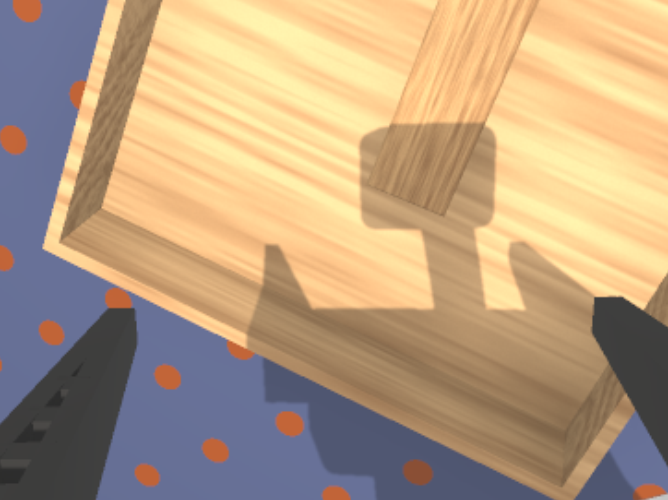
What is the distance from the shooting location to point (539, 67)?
0.30 meters

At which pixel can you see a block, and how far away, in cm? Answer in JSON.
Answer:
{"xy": [454, 82], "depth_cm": 28.9}

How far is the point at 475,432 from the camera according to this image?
32.5 centimetres

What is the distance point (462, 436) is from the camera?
32.0cm

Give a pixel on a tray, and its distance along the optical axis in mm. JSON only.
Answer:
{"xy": [574, 152], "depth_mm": 306}

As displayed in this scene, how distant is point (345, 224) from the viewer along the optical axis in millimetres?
334

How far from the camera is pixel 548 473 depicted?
321mm

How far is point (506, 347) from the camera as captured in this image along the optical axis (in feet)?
1.11

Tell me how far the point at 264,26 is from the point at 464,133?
2.88 inches

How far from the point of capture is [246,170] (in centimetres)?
33.5

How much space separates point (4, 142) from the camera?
35.7cm

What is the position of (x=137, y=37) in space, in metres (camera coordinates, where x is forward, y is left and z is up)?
(0.310, 0.063, 0.068)

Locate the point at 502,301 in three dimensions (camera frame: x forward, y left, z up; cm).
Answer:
(33.2, -5.6, -1.7)
